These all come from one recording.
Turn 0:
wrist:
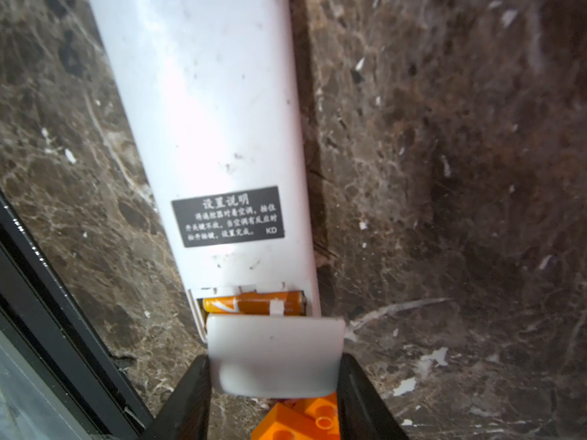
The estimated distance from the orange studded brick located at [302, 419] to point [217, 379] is 7 cm.
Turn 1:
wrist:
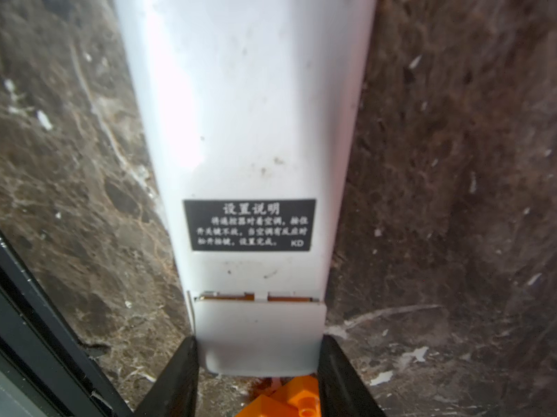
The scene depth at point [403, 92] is 8 cm.
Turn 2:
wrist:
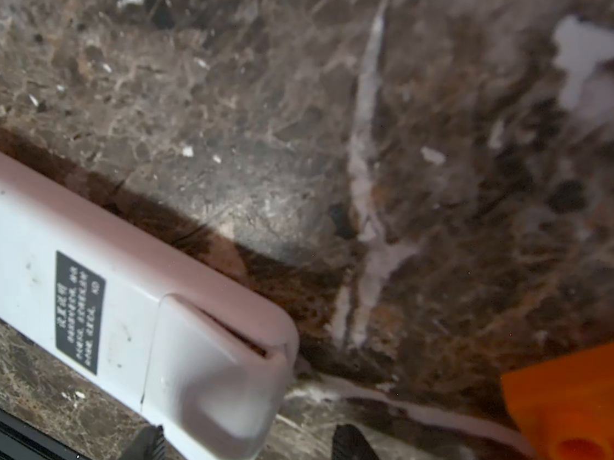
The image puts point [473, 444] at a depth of 10 cm.
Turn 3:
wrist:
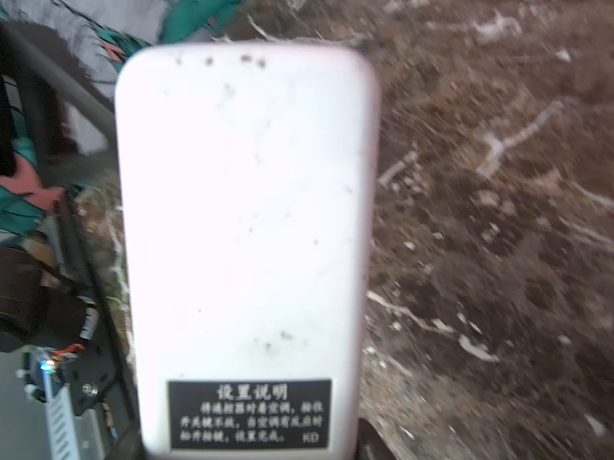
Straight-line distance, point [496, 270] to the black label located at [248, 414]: 22 cm.
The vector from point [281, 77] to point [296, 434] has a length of 7 cm.
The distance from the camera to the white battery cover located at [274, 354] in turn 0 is 9 cm.
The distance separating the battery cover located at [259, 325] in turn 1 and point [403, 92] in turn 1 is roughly 8 cm.
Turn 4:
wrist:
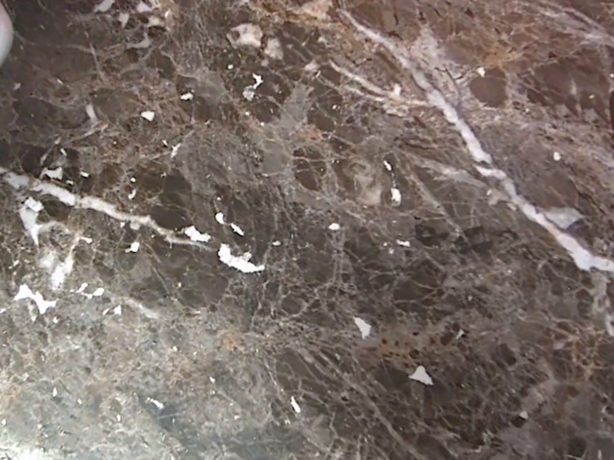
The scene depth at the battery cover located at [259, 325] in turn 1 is 8 cm.
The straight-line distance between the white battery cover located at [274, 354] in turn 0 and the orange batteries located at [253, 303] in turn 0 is 2 cm.
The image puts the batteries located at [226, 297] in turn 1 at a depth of 8 cm.
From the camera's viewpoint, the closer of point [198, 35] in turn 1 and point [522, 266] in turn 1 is point [198, 35] in turn 1.
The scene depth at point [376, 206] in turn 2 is 8 cm.
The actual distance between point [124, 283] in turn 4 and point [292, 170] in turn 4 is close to 9 cm.
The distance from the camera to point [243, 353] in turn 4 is 23 cm.
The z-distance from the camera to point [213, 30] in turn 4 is 26 cm.
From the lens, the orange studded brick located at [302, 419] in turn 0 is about 13 cm away.
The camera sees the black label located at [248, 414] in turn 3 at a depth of 7 cm.
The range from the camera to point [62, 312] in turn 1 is 10 cm.
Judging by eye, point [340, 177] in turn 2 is 8 cm from the camera.
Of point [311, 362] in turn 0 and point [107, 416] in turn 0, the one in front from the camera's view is point [311, 362] in turn 0.
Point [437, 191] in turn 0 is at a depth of 10 cm.
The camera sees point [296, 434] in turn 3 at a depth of 7 cm.
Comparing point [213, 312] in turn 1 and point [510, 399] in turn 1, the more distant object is point [510, 399] in turn 1.
